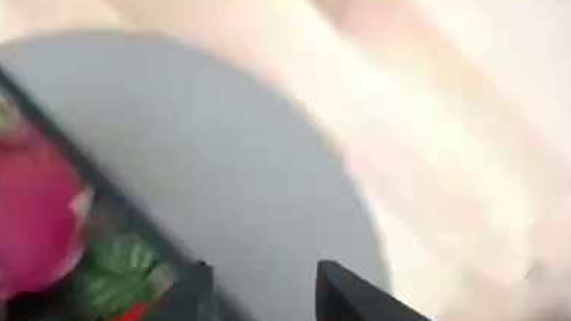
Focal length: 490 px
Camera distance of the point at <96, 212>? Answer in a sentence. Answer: The distance between the lens and the point at <96, 212> is 0.292 meters.
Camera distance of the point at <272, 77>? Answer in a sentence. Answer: The distance between the lens and the point at <272, 77> is 0.316 meters.
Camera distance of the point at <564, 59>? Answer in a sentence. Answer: The distance between the lens and the point at <564, 59> is 0.332 meters.
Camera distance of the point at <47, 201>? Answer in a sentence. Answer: The distance between the lens and the point at <47, 201> is 0.210 meters.
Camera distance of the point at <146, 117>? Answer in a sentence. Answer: The distance between the lens and the point at <146, 117> is 0.305 meters.
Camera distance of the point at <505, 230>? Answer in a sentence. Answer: The distance between the lens and the point at <505, 230> is 0.320 meters.
